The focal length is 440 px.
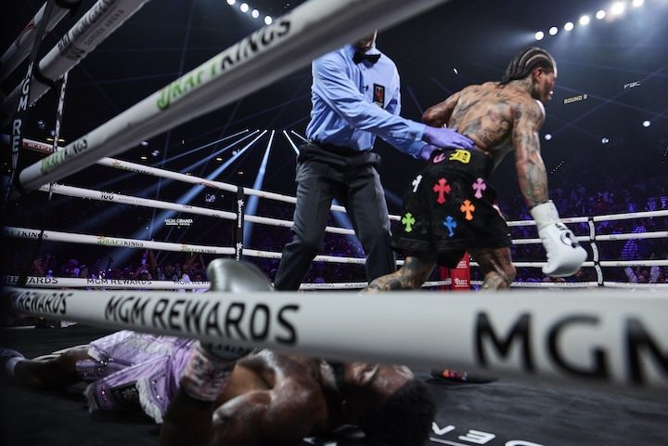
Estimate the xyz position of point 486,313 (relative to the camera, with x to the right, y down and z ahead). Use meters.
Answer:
(0.12, 0.07, 0.34)

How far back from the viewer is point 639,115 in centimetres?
954

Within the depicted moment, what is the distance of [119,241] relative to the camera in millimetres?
2650

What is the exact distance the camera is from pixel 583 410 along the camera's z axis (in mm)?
1470

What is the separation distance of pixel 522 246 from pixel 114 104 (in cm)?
839

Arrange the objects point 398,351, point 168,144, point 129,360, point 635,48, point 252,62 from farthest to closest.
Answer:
point 168,144, point 635,48, point 129,360, point 252,62, point 398,351

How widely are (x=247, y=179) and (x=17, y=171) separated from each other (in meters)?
10.8

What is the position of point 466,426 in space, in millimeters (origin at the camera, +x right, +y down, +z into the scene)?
(380, 586, 1272)

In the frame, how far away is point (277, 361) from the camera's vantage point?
1.14 meters

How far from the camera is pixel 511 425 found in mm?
1289

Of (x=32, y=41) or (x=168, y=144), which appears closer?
(x=32, y=41)

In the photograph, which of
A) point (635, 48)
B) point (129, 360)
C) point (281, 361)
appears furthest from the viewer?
point (635, 48)

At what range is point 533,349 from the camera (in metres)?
0.31

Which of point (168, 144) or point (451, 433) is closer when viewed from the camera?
point (451, 433)

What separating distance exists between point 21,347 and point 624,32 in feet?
33.8

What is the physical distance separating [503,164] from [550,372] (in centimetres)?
1156

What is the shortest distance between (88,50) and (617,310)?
1428 mm

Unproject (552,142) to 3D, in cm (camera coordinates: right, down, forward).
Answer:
(531, -195, 1075)

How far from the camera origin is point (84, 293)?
80cm

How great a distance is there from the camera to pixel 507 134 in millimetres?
1753

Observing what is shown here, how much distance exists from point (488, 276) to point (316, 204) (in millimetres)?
745

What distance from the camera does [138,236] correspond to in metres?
9.77
